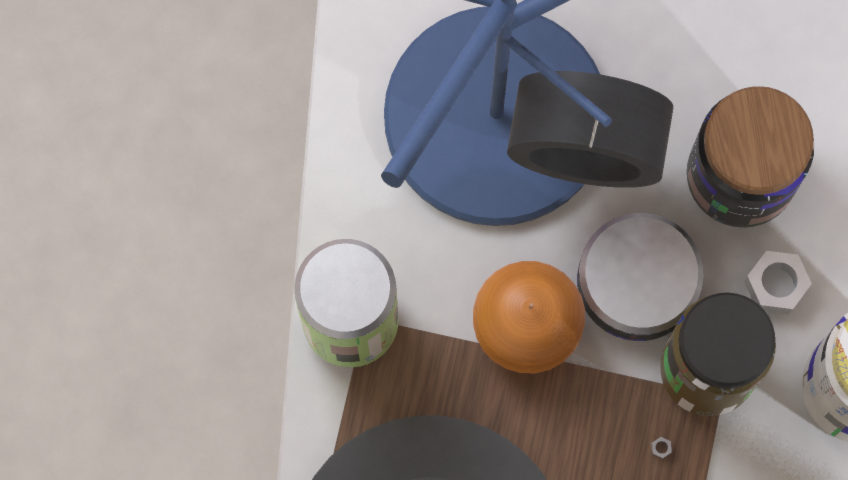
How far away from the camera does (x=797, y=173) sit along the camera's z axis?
169.1 centimetres

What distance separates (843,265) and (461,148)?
10.95 inches

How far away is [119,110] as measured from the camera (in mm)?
2481

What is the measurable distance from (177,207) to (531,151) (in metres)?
0.815

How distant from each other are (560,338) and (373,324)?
0.137 m

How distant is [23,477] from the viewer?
2.407m

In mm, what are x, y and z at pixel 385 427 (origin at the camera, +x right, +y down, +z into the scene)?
(-26, 127, 1742)

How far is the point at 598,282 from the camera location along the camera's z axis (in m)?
1.748

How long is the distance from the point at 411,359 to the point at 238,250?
0.707 meters

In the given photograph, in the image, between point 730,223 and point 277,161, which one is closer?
point 730,223

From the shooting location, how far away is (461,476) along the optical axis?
1746 mm

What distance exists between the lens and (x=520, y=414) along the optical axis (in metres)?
1.761

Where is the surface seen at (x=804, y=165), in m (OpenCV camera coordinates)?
(0.251, -0.049, 1.692)

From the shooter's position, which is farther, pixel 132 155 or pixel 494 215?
pixel 132 155

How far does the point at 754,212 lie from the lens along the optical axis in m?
1.740

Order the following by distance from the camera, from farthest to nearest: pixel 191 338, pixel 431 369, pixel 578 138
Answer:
1. pixel 191 338
2. pixel 431 369
3. pixel 578 138

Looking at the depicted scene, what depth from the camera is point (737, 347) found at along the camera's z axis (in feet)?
5.400
